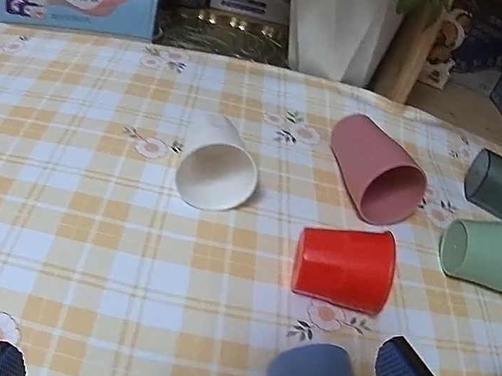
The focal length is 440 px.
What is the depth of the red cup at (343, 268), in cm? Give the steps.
Real span: about 5.4 cm
Opposite edges: (338, 306), (350, 230)
Apparent span = sqrt((350 - 338)^2 + (306 - 230)^2) = 77 px
Distance = focal length * real span / apparent span = 440 * 5.4 / 77 = 30.9 cm
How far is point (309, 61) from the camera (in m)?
0.554
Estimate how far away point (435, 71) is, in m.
0.688
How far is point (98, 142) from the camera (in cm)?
39.5
